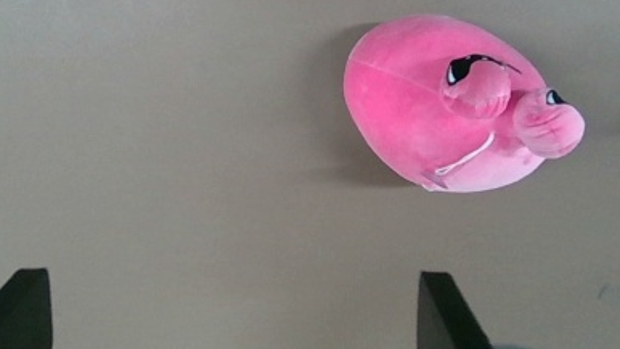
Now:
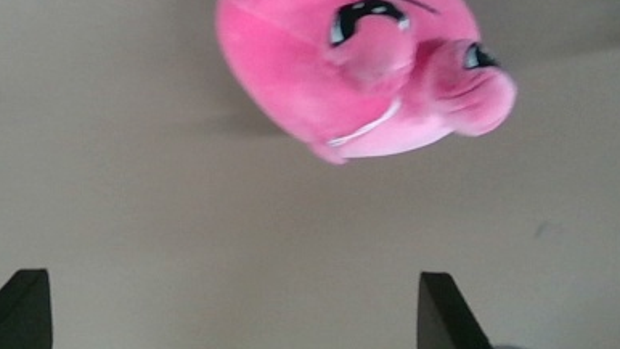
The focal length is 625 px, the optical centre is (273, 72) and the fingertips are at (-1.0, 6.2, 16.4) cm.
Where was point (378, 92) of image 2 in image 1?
[483, 119]
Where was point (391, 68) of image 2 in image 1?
[496, 95]
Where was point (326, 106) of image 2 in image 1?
[435, 141]
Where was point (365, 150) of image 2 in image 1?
[463, 181]
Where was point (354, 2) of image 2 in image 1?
[463, 57]
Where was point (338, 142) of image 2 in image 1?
[443, 170]
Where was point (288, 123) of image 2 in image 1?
[399, 159]
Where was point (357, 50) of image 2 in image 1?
[469, 84]
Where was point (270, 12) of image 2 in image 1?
[395, 67]
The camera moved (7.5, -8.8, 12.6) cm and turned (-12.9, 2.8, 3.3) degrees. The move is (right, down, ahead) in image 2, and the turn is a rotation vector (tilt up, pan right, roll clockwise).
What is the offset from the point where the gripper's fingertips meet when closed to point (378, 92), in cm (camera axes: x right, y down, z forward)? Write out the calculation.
Match in image 1: (483, 119)
Lens distortion: small
With the camera's turn undone = (483, 119) rotated by (12.9, -2.8, -3.3) degrees = (450, -33)
Parallax in y = -33 − 92 = -125 px
Pixels from centre = -33 − 72 = -105 px
Depth = (focal length × move down − pixels from centre × move ahead) ÷ parallax = (625 × (-8.8) − (-105) × 12.6) ÷ (-125) = (-5500 − (-1323)) ÷ (-125) = -4177 ÷ (-125) = 33.4 cm
Right of the camera = (x − centre x) × depth ÷ focal length = (378 − 273) × 33.4 ÷ 625 = 5.6 cm
Down from the camera = (y − centre y) × depth ÷ focal length = (92 − 72) × 33.4 ÷ 625 = 1.1 cm
Offset = (right, down, depth) − fingertips = (5.6, 1.1, 33.4) − (-1.0, 6.2, 16.4) = (6.6, -5.1, 17.0) cm
Between the fingers? no
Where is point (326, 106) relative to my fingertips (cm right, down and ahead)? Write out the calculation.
Match in image 1: (435, 141)
Lens distortion: small
With the camera's turn undone = (435, 141) rotated by (12.9, -2.8, -3.3) degrees = (403, -9)
Parallax in y = -9 − 106 = -115 px
Pixels from centre = -9 − 72 = -81 px
Depth = (focal length × move down − pixels from centre × move ahead) ÷ parallax = (625 × (-8.8) − (-81) × 12.6) ÷ (-115) = (-5500 − (-1020.6)) ÷ (-115) = -4479.4 ÷ (-115) = 39.0 cm
Right of the camera = (x − centre x) × depth ÷ focal length = (326 − 273) × 39.0 ÷ 625 = 3.3 cm
Down from the camera = (y − centre y) × depth ÷ focal length = (106 − 72) × 39.0 ÷ 625 = 2.1 cm
Offset = (right, down, depth) − fingertips = (3.3, 2.1, 39.0) − (-1.0, 6.2, 16.4) = (4.3, -4.1, 22.6) cm
Between the fingers? no
